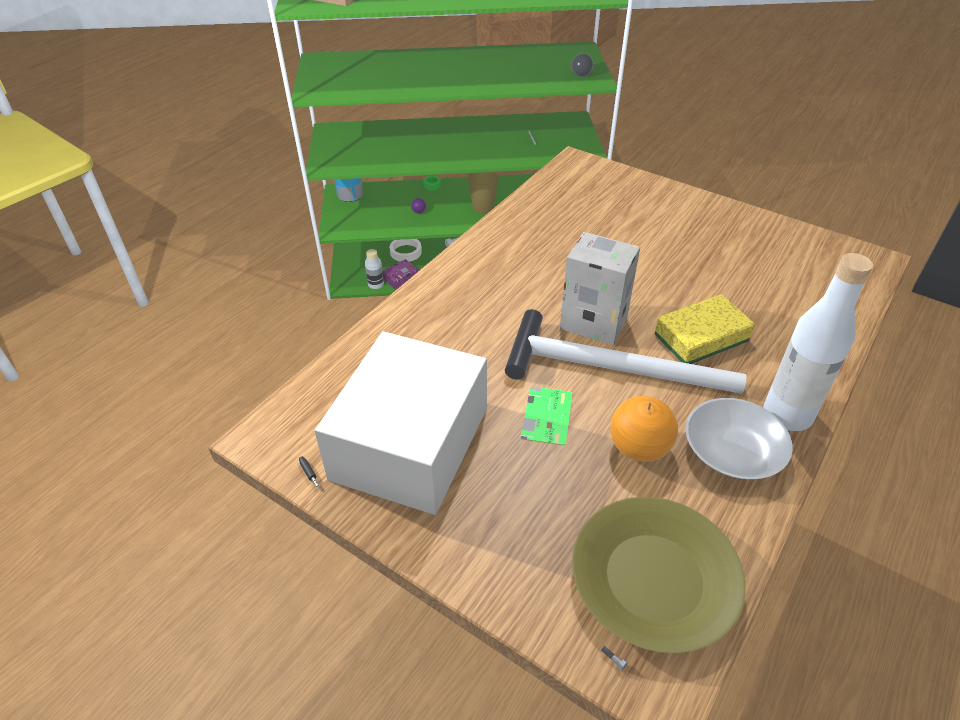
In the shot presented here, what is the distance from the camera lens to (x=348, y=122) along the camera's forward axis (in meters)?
2.018

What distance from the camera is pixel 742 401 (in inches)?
34.37

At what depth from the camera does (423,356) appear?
0.836 metres

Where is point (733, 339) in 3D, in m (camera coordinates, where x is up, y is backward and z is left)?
(0.027, -0.958, -0.335)

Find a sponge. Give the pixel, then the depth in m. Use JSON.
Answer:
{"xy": [704, 329], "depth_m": 0.951}

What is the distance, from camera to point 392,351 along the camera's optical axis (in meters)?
0.842

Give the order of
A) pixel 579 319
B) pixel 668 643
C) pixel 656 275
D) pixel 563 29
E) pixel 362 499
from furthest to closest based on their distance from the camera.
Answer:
1. pixel 563 29
2. pixel 656 275
3. pixel 579 319
4. pixel 362 499
5. pixel 668 643

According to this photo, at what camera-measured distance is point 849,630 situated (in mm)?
1395

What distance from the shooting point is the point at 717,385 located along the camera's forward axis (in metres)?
0.905

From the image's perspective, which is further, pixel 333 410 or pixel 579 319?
pixel 579 319

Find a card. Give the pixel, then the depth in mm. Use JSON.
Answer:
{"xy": [547, 415], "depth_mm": 889}

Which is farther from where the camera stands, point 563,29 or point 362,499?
point 563,29

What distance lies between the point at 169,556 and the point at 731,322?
121.8 centimetres

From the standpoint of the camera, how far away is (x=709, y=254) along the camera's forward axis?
44.02 inches

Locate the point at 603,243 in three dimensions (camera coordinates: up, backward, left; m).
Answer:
(0.150, -0.932, -0.159)

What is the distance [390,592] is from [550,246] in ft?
2.546

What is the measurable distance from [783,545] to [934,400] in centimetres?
133.0

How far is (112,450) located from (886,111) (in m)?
3.009

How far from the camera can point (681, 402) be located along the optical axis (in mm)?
904
